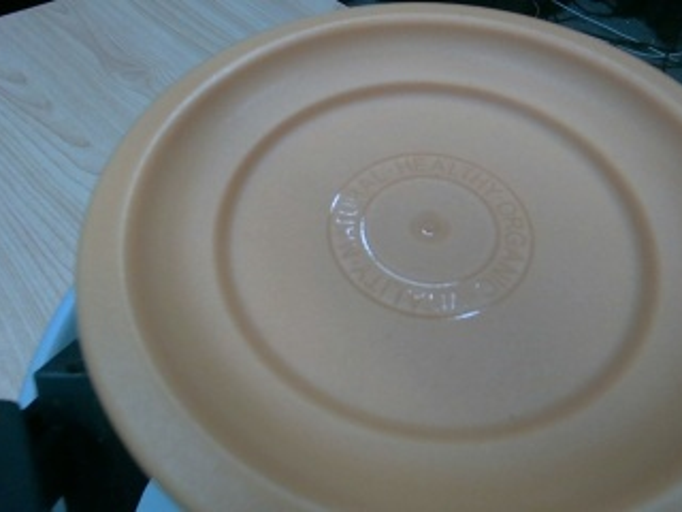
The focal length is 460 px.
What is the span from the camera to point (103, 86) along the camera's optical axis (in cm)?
32.0

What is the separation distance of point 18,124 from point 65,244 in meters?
0.11

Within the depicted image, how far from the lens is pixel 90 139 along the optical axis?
11.34 inches

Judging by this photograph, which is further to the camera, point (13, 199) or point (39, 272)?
point (13, 199)

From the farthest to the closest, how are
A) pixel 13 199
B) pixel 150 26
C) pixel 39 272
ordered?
pixel 150 26
pixel 13 199
pixel 39 272

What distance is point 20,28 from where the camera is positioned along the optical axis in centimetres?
35.4

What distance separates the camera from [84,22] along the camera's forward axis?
36.3 cm

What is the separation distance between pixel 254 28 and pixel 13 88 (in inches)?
6.84

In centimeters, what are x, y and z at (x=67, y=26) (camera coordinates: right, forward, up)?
(-20.9, 36.0, 17.5)

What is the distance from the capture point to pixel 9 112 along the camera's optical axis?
0.985 feet

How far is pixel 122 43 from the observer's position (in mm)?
350

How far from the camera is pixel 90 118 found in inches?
11.82

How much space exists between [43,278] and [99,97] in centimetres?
14.4

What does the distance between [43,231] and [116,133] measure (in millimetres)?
80

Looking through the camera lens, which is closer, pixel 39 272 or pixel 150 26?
pixel 39 272

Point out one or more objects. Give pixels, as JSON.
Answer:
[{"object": "orange dish", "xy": [440, 265]}]

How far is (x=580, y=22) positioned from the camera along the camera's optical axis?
157.7 cm

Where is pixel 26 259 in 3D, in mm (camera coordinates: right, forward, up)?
(-157, 236, -2)
